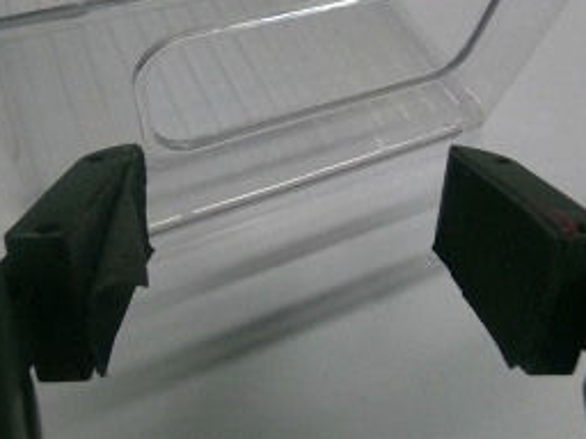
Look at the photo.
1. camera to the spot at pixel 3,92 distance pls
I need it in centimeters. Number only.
8.2
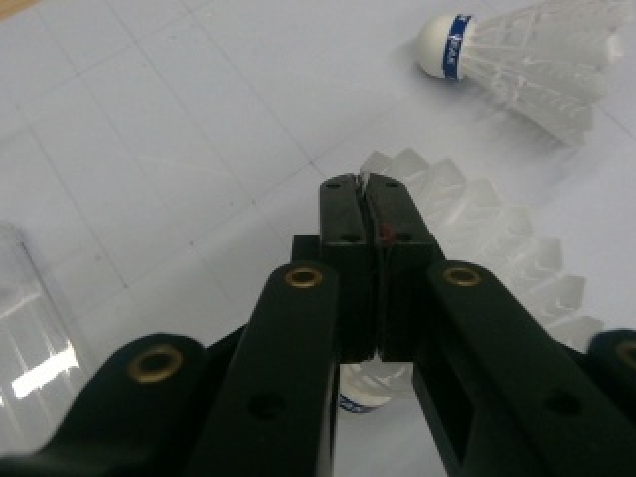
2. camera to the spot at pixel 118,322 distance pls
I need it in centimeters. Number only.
16.9
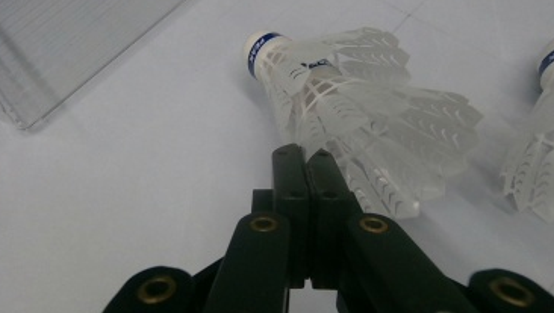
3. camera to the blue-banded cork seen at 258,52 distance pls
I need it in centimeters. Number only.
16.3
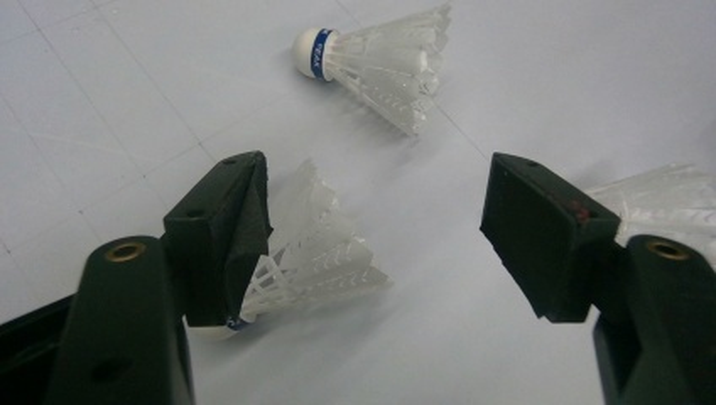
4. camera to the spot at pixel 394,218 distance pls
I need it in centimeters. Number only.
18.9
